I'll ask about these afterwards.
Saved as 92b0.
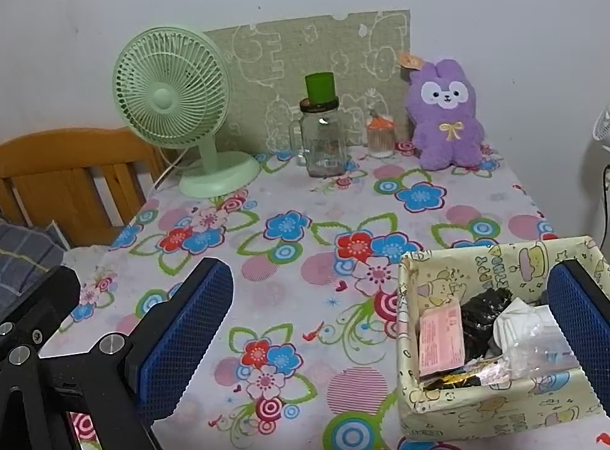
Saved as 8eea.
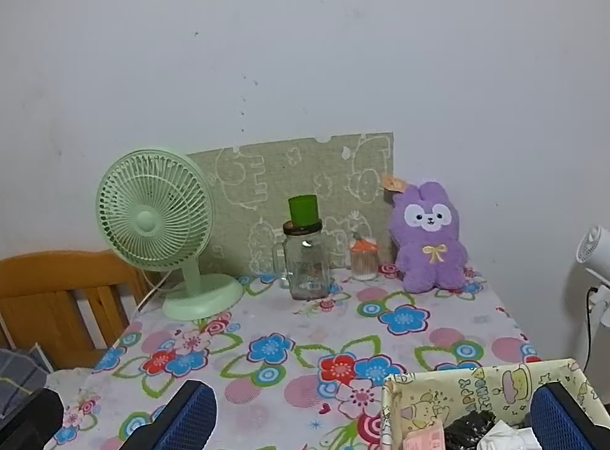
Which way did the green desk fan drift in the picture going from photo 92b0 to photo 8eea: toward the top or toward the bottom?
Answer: Toward the bottom.
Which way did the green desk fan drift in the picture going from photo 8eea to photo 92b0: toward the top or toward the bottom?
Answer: Toward the top.
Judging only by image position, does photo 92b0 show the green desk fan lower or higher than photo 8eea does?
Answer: Higher.
